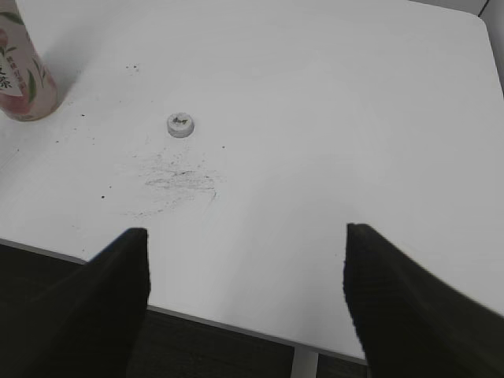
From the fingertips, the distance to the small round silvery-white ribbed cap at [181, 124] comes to thirty-five centimetres.
